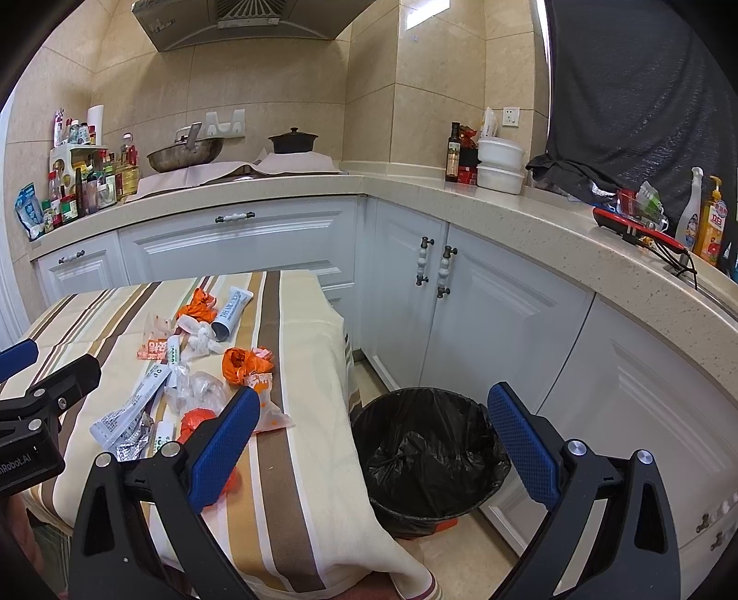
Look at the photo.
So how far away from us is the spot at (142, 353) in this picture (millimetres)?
290 mm
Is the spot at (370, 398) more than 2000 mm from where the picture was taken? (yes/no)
No
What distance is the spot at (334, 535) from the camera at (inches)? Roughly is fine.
6 in
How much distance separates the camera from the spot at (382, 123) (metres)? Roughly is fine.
0.88 m
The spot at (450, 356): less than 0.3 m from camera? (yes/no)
No
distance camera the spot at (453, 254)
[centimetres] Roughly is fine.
57 cm
